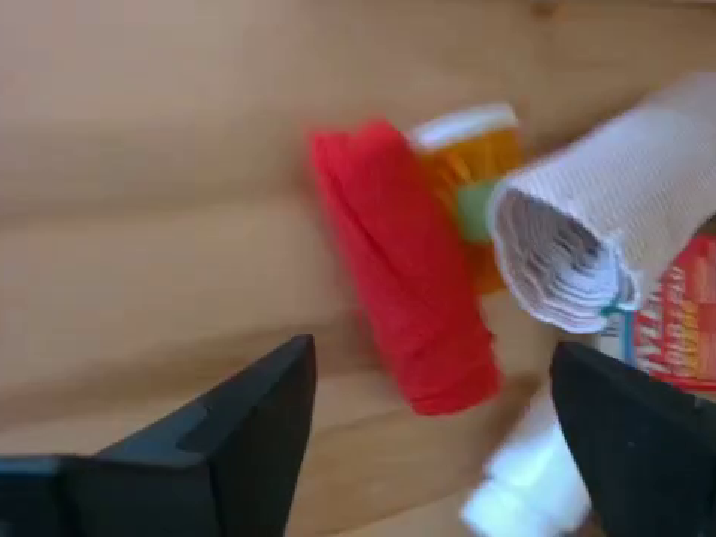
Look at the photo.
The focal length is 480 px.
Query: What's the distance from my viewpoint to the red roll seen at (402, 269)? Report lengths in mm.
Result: 172 millimeters.
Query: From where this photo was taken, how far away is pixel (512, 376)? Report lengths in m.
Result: 0.218 meters.
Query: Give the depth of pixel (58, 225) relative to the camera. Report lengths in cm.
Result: 17.7 centimeters.
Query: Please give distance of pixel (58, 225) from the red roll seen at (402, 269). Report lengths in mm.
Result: 122 millimeters.
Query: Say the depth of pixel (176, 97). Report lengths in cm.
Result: 18.9 centimeters.
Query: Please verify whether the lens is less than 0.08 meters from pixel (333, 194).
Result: No.
